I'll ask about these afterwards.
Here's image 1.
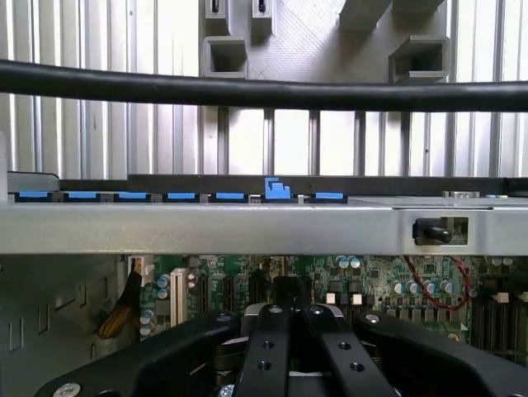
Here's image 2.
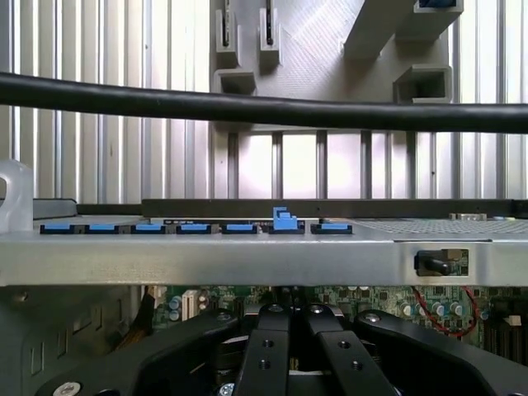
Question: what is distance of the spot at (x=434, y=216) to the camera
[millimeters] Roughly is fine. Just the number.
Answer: 267

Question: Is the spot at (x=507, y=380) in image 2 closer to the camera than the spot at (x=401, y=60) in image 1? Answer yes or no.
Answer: Yes.

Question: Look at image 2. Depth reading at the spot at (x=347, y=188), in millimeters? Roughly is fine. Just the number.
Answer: 289

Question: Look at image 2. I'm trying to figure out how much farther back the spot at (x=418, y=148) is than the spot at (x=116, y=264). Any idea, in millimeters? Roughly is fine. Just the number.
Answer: 169

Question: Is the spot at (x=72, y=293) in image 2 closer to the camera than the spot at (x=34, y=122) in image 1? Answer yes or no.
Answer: Yes.

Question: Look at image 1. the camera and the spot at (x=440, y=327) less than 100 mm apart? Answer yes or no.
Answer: No.

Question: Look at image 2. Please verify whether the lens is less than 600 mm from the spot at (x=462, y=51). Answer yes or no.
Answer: Yes.

